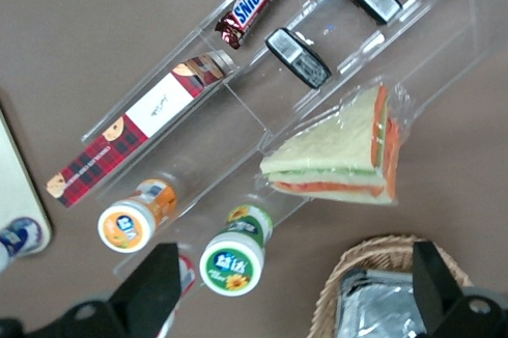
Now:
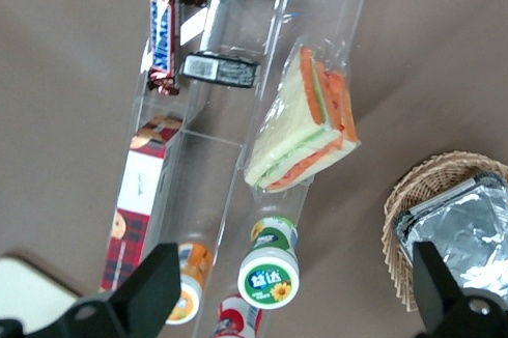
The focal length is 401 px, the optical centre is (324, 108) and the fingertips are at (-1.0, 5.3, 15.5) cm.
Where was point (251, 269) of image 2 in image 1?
[224, 248]
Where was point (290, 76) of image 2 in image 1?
[361, 104]
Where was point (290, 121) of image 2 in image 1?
[345, 146]
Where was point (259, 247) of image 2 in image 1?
[241, 232]
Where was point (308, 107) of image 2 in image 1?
[370, 145]
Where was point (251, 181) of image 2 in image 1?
[265, 170]
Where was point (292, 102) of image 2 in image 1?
[355, 129]
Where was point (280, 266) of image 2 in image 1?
[250, 261]
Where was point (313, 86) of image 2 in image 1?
[380, 128]
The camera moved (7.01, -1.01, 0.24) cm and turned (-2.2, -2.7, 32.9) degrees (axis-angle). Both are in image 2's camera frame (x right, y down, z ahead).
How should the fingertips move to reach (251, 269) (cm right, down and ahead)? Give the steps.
In image 1: (224, 248)
Lens distortion: small
With the camera's turn undone = (224, 248) rotated by (2.2, 2.7, -32.9) degrees = (330, 257)
Disparity in x = 330 - 251 = 79 px
Pixels from centre = 330 - 324 = 6 px
Depth = (focal length * move right - pixels from centre * move ahead) / disparity = (401 * 7.01 - 6 * 0.24) / 79 = (2811.01 - 1.44) / 79 = 2809.57 / 79 = 35.6 cm
Right of the camera ~ -6.6 cm
Down from the camera ~ 14.4 cm
From the fingertips = (right, down, depth) - fingertips = (-6.6, 14.4, 35.6) - (-1.0, 5.3, 15.5) = (-5.6, 9.1, 20.1) cm
Between the fingers? no
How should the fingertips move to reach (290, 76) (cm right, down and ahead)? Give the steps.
In image 1: (361, 104)
Lens distortion: small
With the camera's turn undone = (361, 104) rotated by (2.2, 2.7, -32.9) degrees = (367, 64)
Disparity in x = 367 - 290 = 77 px
Pixels from centre = 367 - 324 = 43 px
Depth = (focal length * move right - pixels from centre * move ahead) / disparity = (401 * 7.01 - 43 * 0.24) / 77 = (2811.01 - 10.32) / 77 = 2800.69 / 77 = 36.4 cm
Right of the camera = (x - centre x) * depth / focal length = (290 - 324) * 36.4 / 401 = -3.1 cm
Down from the camera = (y - centre y) * depth / focal length = (76 - 108) * 36.4 / 401 = -2.9 cm
From the fingertips = (right, down, depth) - fingertips = (-3.1, -2.9, 36.4) - (-1.0, 5.3, 15.5) = (-2.1, -8.2, 20.9) cm
Between the fingers? no
